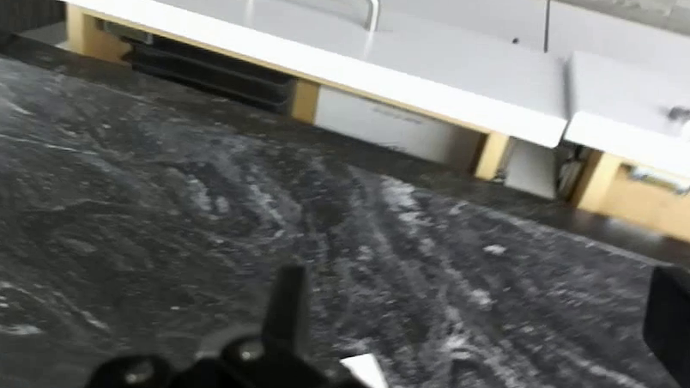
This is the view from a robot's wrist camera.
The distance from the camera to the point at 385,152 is 43.3 cm.
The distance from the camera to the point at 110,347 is 56.8 cm.
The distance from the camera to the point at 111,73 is 46.3 cm.
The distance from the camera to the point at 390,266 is 44.1 cm.
